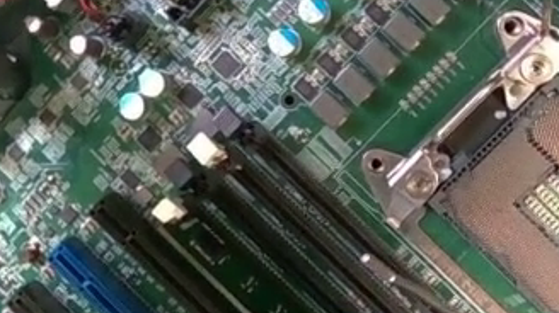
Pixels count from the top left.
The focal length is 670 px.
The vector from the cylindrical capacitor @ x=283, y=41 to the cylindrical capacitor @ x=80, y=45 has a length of 6.0 cm.
